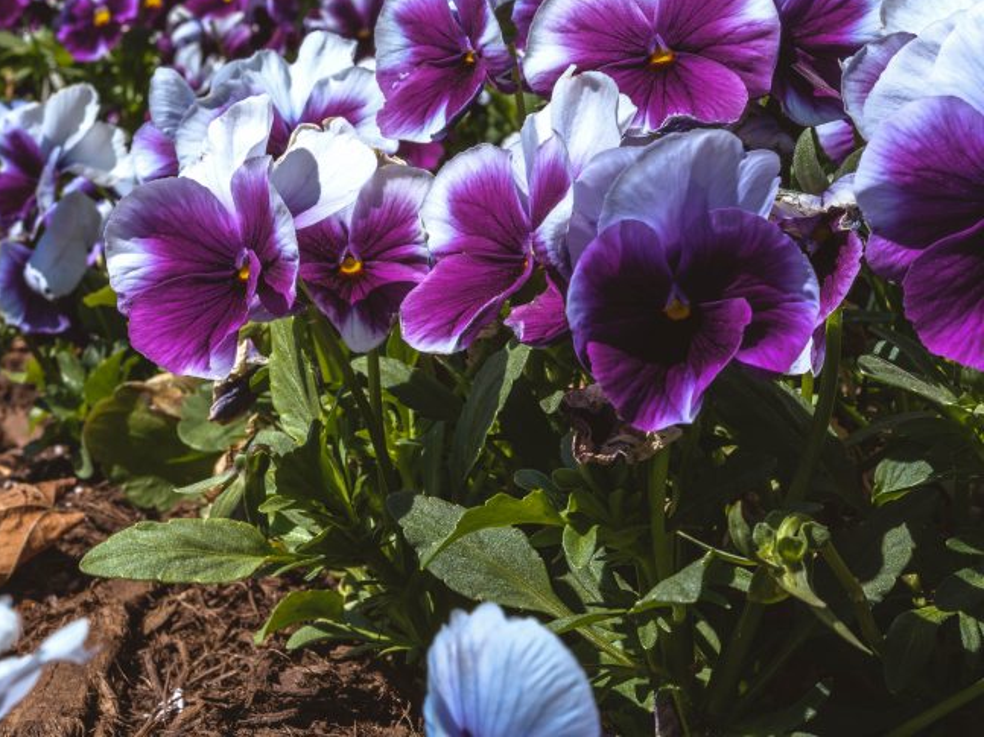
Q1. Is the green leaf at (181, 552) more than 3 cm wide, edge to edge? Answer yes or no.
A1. No.

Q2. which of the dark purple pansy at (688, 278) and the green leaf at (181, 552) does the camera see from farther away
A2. The green leaf is deeper.

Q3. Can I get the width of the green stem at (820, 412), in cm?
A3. The green stem at (820, 412): about 0.4 cm.

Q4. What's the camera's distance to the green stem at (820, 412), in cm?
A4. About 49.1 cm from the camera.

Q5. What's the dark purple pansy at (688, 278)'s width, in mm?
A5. I'd put it at 65 mm.

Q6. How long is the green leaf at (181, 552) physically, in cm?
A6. I'd put the green leaf at (181, 552) at 5.1 cm.

